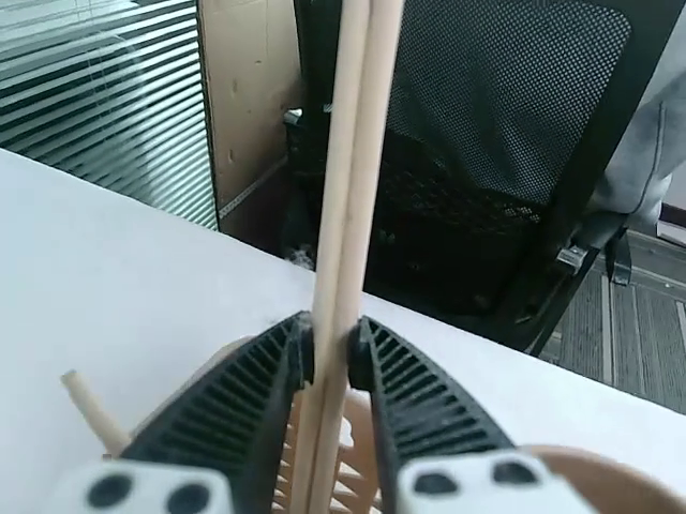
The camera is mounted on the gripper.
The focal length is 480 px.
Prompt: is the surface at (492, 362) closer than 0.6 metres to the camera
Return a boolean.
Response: True

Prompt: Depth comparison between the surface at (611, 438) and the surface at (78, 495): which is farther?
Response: The surface at (611, 438)

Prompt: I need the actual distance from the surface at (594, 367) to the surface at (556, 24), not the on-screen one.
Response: Around 1.157 metres

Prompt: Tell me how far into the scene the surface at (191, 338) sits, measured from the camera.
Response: Around 0.342 metres

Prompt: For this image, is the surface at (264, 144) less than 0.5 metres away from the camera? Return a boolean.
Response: False

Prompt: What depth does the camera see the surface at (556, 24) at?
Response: Around 0.454 metres

